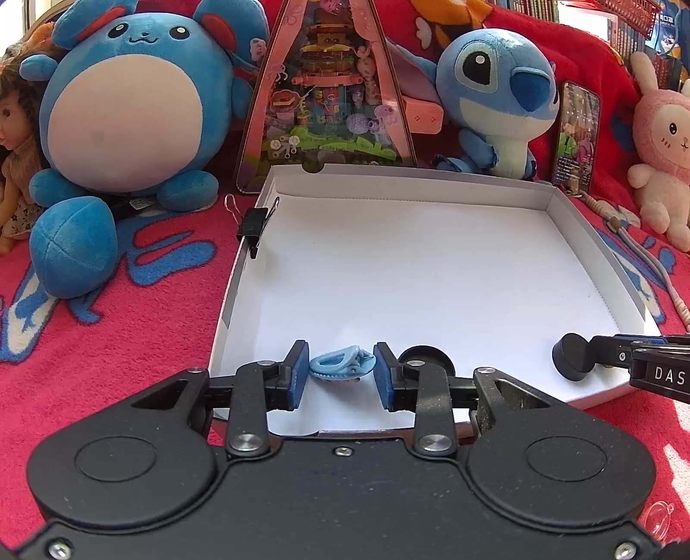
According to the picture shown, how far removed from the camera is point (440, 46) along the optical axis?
11.45 inches

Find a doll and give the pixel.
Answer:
(15, 142)

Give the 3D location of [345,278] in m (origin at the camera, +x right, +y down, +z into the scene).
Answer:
(0.002, 0.004, 0.216)

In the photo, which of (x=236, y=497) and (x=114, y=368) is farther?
(x=114, y=368)

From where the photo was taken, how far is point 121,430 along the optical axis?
0.176 feet

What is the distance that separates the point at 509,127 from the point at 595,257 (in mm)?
147

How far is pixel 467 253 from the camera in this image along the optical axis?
0.795 ft

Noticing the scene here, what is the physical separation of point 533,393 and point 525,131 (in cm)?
28.2

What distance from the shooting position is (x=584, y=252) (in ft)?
0.793

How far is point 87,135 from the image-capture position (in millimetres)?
177

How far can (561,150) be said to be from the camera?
345 millimetres

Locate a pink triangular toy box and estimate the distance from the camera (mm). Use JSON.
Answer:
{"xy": [327, 94], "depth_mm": 255}

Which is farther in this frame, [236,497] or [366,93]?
[366,93]

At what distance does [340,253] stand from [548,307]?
0.537ft

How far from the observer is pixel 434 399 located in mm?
78

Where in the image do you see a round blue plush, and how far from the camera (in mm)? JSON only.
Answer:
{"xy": [129, 107], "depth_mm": 182}

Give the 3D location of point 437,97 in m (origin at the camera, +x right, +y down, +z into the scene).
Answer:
(0.094, -0.173, 0.277)

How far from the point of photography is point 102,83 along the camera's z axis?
0.162 meters

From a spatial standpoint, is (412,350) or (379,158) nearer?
(412,350)

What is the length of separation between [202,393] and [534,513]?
3.46 inches
